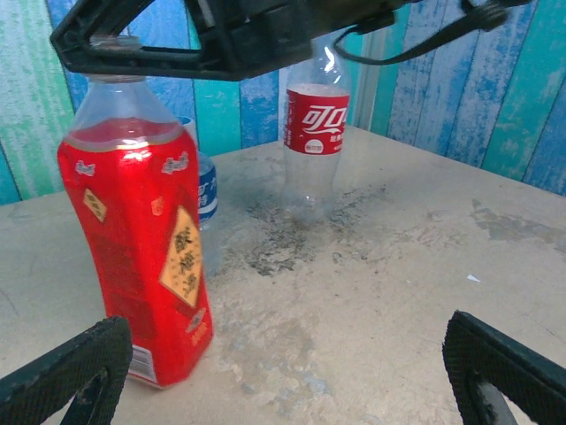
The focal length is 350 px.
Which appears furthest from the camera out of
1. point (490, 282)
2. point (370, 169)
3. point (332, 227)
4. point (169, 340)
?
point (370, 169)

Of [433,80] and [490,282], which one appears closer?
[490,282]

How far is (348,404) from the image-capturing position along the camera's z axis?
249 mm

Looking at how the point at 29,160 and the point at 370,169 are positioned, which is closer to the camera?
the point at 29,160

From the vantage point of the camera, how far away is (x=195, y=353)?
0.796 feet

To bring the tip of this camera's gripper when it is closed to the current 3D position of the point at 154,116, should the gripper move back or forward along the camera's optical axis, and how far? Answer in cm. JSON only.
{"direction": "forward", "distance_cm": 7.6}

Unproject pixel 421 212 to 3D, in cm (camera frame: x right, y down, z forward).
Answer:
(20.0, 0.0, 50.4)

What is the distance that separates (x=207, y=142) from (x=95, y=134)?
1.661 ft

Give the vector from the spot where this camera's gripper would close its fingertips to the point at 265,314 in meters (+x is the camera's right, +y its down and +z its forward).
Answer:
(-0.018, 0.061, 0.225)

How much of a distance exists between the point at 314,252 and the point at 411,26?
621mm

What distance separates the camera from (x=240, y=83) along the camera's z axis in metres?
0.65

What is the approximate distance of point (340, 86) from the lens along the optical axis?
1.190 ft

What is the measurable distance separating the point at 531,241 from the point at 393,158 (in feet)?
0.99

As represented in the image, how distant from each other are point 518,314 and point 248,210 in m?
0.33

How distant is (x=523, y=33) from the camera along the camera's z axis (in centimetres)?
60.3

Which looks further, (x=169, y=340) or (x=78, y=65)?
(x=169, y=340)

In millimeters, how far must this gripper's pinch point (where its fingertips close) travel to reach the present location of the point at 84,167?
126

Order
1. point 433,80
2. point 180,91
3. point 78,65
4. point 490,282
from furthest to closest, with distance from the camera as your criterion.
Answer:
point 433,80 → point 180,91 → point 490,282 → point 78,65

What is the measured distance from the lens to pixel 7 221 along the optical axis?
42.6 centimetres

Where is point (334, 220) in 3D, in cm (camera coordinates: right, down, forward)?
(6.8, 1.0, 47.4)

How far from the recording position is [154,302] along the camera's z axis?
197mm

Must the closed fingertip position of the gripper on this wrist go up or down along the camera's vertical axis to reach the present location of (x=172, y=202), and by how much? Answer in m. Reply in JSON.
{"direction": "up", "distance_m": 0.039}

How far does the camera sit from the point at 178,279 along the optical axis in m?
0.21

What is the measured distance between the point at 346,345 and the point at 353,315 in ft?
0.12

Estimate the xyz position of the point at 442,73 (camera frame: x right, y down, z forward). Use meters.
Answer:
(0.336, -0.297, 0.728)

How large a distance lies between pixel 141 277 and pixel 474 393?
0.16m

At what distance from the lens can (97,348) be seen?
8.0cm
